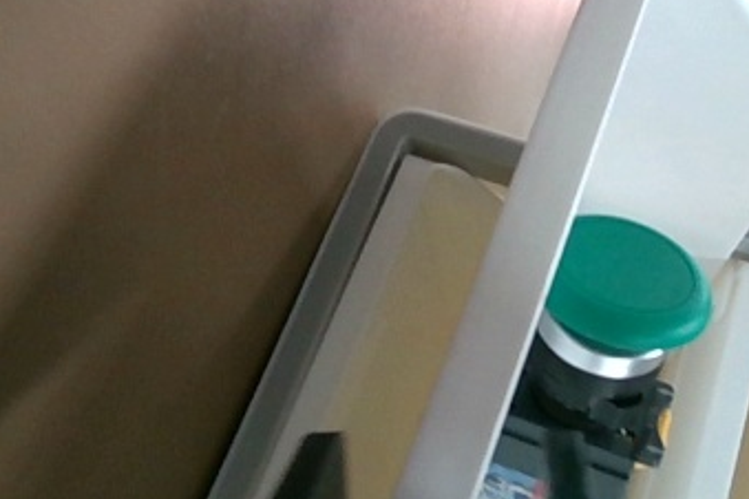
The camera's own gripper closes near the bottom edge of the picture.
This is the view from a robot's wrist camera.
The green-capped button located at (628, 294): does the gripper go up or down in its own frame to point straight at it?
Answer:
up
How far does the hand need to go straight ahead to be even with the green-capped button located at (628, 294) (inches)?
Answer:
0.7 in
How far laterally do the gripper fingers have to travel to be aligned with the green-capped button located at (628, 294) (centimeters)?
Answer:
right 3.7 cm
